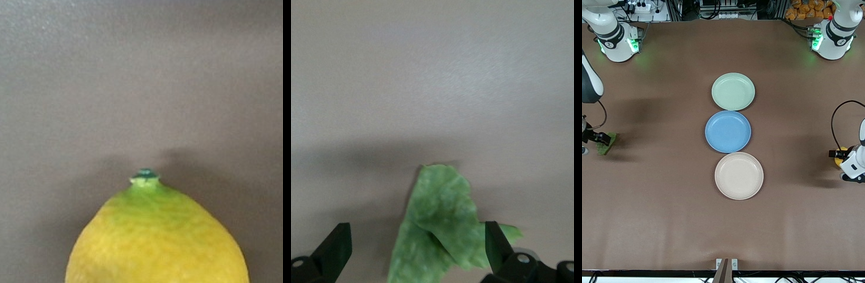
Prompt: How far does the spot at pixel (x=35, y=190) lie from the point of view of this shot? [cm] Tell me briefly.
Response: About 17.0 cm.

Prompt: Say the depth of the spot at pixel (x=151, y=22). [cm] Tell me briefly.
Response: About 14.2 cm from the camera.

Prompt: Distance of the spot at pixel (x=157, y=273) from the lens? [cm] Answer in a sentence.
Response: I'd say 12.0 cm.

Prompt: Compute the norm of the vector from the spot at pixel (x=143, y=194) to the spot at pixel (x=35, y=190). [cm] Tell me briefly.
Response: roughly 5.1 cm

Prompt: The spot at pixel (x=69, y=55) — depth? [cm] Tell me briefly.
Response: Approximately 15.0 cm.

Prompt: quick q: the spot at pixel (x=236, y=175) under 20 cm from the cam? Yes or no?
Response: yes

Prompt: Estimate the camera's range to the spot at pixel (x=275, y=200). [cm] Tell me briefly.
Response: 15.8 cm.

